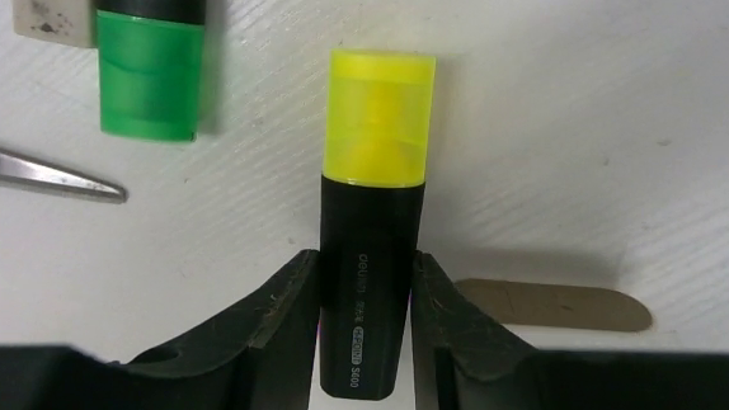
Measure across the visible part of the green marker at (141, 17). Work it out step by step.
Actual size ≈ 2.7 cm
Endpoints: (97, 17), (205, 17)
Size in the image = 205 - 97 = 108 px
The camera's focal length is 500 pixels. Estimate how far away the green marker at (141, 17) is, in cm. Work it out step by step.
Distance = focal length * actual size / size in the image = 500 * 2.7 / 108 = 12.5 cm
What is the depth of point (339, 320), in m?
0.139
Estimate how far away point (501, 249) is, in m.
0.157
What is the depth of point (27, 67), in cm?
14.2
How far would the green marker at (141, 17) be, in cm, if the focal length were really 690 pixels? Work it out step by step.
Distance = focal length * actual size / size in the image = 690 * 2.7 / 108 = 17.3 cm
